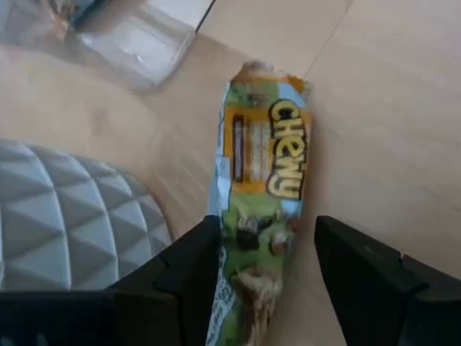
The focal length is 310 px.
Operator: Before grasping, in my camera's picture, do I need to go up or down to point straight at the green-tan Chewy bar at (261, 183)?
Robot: Go up.
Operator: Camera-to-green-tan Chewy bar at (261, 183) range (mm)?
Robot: It's roughly 108mm from the lens.
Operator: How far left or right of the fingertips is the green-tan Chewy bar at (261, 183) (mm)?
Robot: 2mm left, more or less.
